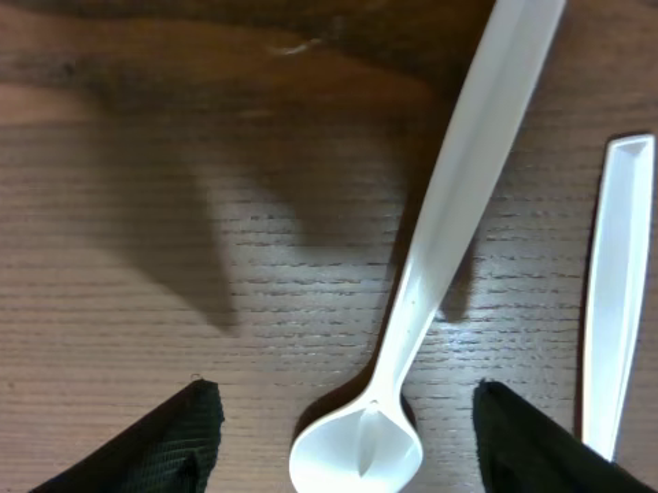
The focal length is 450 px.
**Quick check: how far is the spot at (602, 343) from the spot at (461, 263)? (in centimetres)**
It's about 4.3cm.

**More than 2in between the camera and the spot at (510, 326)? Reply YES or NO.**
YES

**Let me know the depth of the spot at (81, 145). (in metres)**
The depth is 0.087m.

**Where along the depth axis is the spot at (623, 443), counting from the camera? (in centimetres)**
About 12.5cm.

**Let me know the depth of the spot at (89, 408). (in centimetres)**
The camera is 12.8cm from the spot at (89, 408).

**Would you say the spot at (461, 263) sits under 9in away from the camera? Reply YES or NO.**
YES

